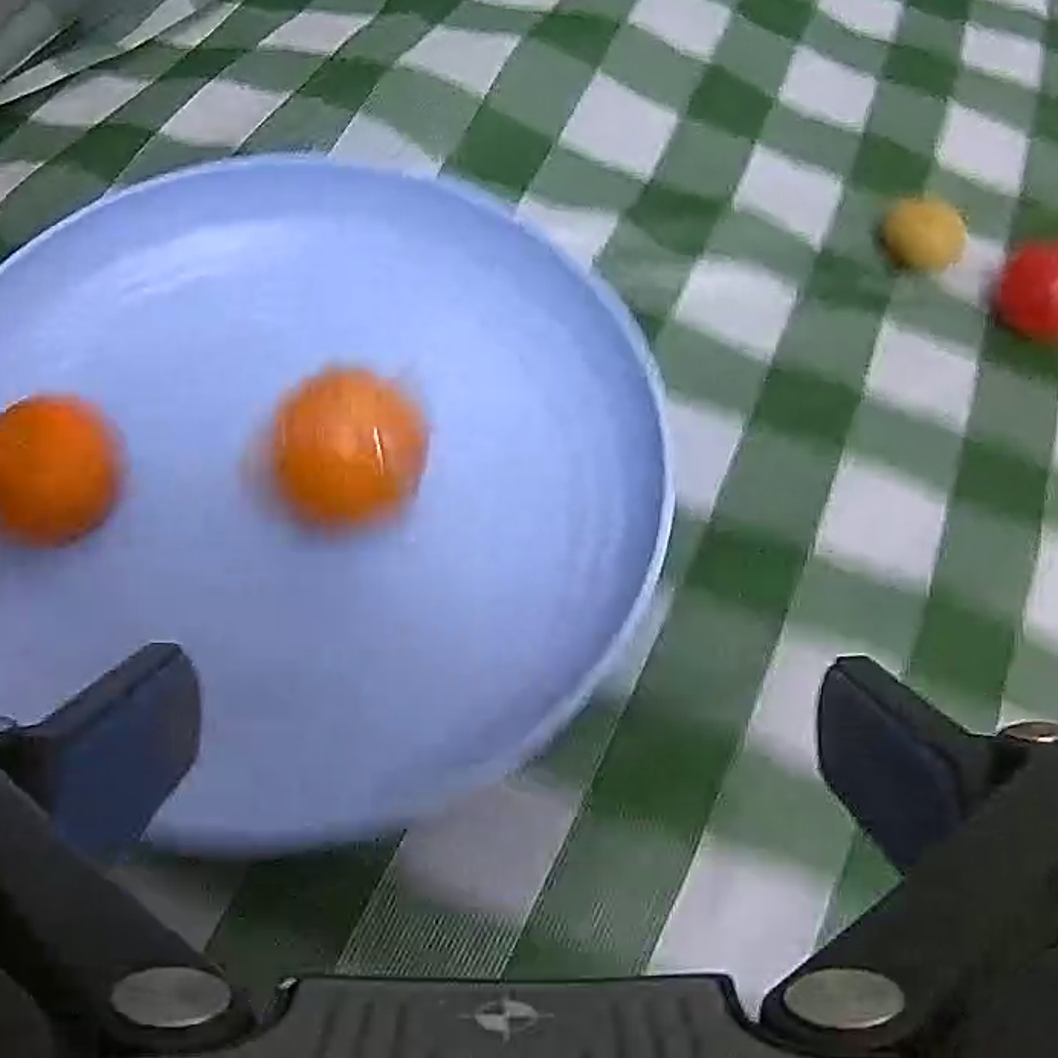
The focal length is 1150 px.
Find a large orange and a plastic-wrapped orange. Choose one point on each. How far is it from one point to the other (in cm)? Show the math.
Large orange: pixel (48, 460), depth ~ 25.9 cm
Plastic-wrapped orange: pixel (345, 432), depth ~ 25.9 cm
Difference across the image ~ 7.4 cm
Depth difference = 25.9 - 25.9 = 0.0 cm
Straight-line distance = sqrt(difference across the image**2 + depth difference**2) = sqrt(7.4**2 + 0.0**2) = 7.4 cm
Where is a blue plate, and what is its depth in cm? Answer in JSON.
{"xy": [379, 674], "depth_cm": 25.6}
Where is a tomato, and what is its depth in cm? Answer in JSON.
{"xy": [1040, 295], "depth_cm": 32.6}
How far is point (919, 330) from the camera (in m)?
0.336
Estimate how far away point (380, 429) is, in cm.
26.2
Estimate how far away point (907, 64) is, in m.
0.408
